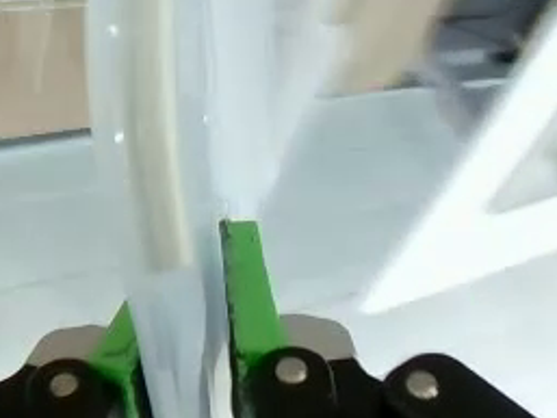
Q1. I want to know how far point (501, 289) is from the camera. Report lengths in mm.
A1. 1944 millimeters.

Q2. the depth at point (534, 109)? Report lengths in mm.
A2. 830 millimeters.

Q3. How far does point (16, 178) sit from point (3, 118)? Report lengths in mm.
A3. 1310 millimeters.

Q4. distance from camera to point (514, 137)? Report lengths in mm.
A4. 865 millimeters.

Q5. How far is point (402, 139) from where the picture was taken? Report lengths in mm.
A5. 2189 millimeters.

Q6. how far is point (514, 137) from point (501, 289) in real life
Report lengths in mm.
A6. 1155 millimeters.

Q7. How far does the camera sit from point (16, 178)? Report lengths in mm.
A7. 1725 millimeters.

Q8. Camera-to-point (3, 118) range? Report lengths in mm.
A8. 483 millimeters.

